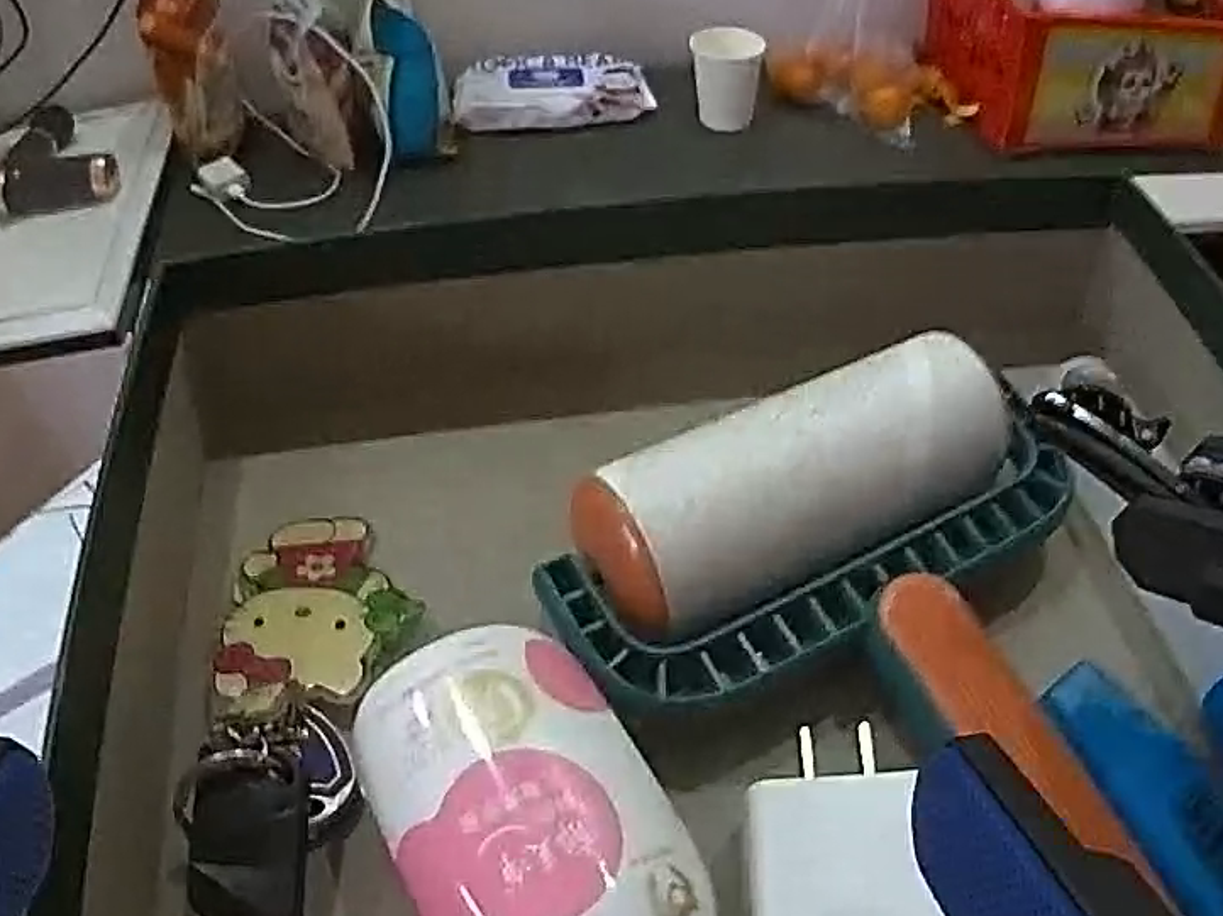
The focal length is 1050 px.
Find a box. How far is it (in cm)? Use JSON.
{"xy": [1049, 80], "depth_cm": 85.2}
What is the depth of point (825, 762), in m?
0.203
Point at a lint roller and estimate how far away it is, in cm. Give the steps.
Location: (756, 500)
Endpoints: (760, 399), (830, 567)
Size in pixels = sqrt((830 - 760)**2 + (567 - 399)**2) = 182 px
Real size ~ 3.9 cm
Depth = focal length * real size / size in pixels = 1050 * 3.9 / 182 = 22.5 cm
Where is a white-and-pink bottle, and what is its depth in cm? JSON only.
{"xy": [549, 867], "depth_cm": 15.7}
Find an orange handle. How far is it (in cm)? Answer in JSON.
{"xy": [925, 615], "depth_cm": 19.7}
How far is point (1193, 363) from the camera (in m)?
0.229
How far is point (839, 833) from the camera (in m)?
0.171
